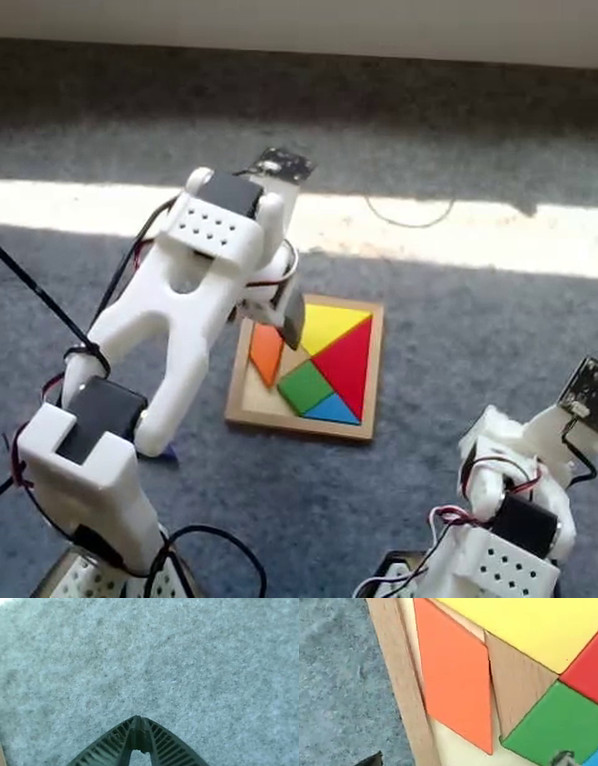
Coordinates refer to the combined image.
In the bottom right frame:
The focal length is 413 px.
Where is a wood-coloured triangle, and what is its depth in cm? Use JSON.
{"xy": [516, 682], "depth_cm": 15.7}
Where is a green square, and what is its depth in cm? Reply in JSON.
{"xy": [562, 724], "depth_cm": 16.4}
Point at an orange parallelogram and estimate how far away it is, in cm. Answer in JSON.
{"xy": [454, 673], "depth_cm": 15.7}
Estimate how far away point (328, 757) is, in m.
0.186
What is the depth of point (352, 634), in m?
0.159
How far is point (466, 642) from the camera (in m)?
0.151
